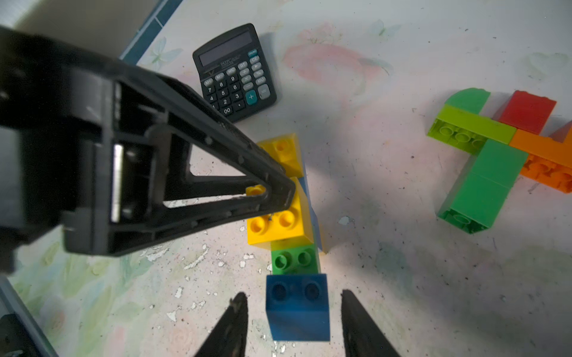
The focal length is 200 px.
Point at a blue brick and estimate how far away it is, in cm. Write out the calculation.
Location: (296, 294)
Opposite edges: (296, 274), (298, 340)
Apparent span = √((298 - 296)² + (340 - 274)²) = 66 px
Actual span ≈ 3.4 cm
Depth = focal length × actual span / apparent span = 200 × 3.4 / 66 = 10.3 cm
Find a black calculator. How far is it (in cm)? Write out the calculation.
Location: (231, 65)
Opposite edges: (201, 86), (267, 63)
Apparent span = √((267 - 201)² + (86 - 63)²) = 70 px
Actual span ≈ 12.2 cm
Depth = focal length × actual span / apparent span = 200 × 12.2 / 70 = 34.9 cm
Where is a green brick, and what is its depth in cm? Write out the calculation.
Location: (295, 261)
Opposite edges: (272, 264), (318, 258)
Apparent span = √((318 - 272)² + (264 - 258)²) = 46 px
Actual span ≈ 2.9 cm
Depth = focal length × actual span / apparent span = 200 × 2.9 / 46 = 12.6 cm
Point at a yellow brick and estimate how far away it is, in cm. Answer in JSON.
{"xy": [283, 146], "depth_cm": 13.7}
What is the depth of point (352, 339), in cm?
7.7
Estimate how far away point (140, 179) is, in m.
0.079
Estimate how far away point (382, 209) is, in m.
0.228
